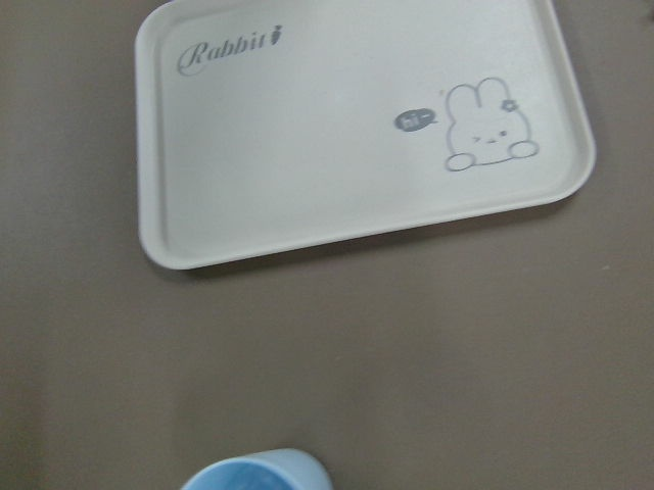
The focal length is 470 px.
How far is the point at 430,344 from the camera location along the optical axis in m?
0.295

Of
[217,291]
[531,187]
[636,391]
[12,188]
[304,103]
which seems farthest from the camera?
[12,188]

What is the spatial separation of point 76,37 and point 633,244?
45.4 centimetres

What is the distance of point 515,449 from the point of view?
0.899ft

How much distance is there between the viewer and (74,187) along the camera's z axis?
36.6 centimetres

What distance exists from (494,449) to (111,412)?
0.247 metres

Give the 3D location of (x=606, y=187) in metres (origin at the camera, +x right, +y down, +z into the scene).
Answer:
(0.177, -0.036, 0.300)

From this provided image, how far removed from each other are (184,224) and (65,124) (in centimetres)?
14.2

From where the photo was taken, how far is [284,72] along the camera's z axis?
14.09 inches

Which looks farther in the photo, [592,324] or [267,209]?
[267,209]

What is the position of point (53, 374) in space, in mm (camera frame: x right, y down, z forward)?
(-194, 92, 333)

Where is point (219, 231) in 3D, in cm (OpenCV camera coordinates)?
(-7.8, -0.9, 33.6)

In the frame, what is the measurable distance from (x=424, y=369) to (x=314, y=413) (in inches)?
2.94

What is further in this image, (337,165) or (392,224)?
(337,165)

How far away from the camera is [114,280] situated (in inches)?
13.46

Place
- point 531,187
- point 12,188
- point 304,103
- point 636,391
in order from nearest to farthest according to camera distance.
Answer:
1. point 636,391
2. point 531,187
3. point 304,103
4. point 12,188

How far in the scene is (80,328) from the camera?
338mm

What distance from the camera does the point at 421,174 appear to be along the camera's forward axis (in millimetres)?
321

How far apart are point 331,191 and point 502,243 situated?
11.8 centimetres

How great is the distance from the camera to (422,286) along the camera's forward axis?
0.305m

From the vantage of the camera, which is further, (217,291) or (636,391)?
(217,291)

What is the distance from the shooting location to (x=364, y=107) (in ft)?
1.115

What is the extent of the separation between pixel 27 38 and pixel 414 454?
45.8 centimetres
